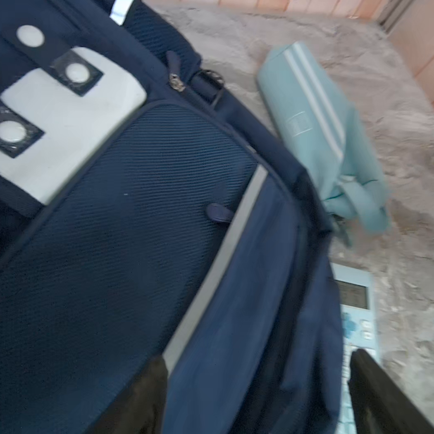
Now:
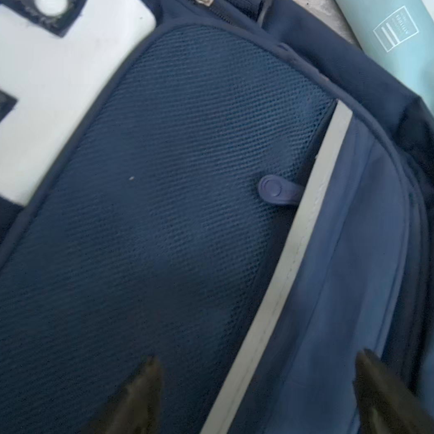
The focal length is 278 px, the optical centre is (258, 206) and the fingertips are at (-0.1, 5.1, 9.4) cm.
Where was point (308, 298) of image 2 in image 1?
[234, 280]
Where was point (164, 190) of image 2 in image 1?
[146, 204]
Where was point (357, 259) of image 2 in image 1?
[264, 258]
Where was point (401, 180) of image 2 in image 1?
[293, 216]
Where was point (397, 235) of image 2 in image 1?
[288, 246]
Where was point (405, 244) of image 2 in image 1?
[292, 253]
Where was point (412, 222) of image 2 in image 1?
[298, 242]
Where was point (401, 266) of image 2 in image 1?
[288, 265]
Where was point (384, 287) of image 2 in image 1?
[278, 276]
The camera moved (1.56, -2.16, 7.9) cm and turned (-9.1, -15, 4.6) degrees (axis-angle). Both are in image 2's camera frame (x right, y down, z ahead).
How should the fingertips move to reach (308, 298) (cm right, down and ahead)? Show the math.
Match in image 1: (234, 280)
Lens distortion: small
Corrected for the turn = (234, 280) rotated by (9.1, 15, -4.6) degrees = (311, 234)
Disparity in y = 234 - 298 = -64 px
Pixels from centre = 234 - 206 = 28 px
Depth = (focal length * move down - pixels from centre * move ahead) / disparity = (278 * (-2.16) - 28 * 7.9) / (-64) = (-600.48 - 221.2) / (-64) = -821.68 / (-64) = 12.8 cm
Right of the camera ≈ 2.3 cm
Down from the camera ≈ 3.9 cm
From the fingertips = (right, down, depth) - fingertips = (2.3, 3.9, 12.8) - (-0.1, 5.1, 9.4) = (2.4, -1.2, 3.4) cm
Would the fingertips close on that exact spot? no
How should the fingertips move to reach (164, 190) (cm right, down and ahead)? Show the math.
Match in image 1: (146, 204)
Lens distortion: small
Corrected for the turn = (146, 204) rotated by (9.1, 15, -4.6) degrees = (222, 167)
Disparity in x = 222 - 164 = 58 px
Pixels from centre = 222 - 258 = -36 px
Depth = (focal length * move right - pixels from centre * move ahead) / disparity = (278 * 1.56 - (-36) * 7.9) / 58 = (433.68 - (-284.4)) / 58 = 718.08 / 58 = 12.4 cm
Right of the camera = (x - centre x) * depth / focal length = (164 - 258) * 12.4 / 278 = -4.2 cm
Down from the camera = (y - centre y) * depth / focal length = (190 - 206) * 12.4 / 278 = -0.7 cm
From the fingertips = (right, down, depth) - fingertips = (-4.2, -0.7, 12.4) - (-0.1, 5.1, 9.4) = (-4.1, -5.8, 3.0) cm
Would the fingertips close on that exact spot? no
